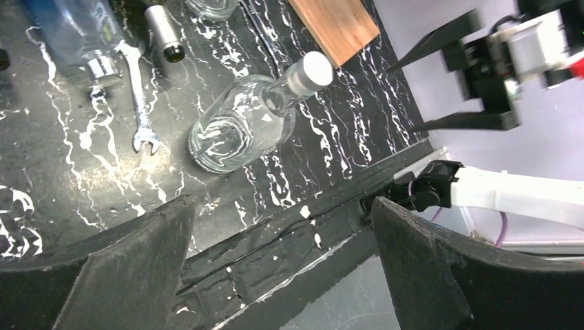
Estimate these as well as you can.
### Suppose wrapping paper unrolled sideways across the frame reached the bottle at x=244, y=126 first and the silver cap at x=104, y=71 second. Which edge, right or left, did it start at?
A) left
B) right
B

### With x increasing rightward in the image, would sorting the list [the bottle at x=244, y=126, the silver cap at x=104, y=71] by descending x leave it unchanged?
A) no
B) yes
B

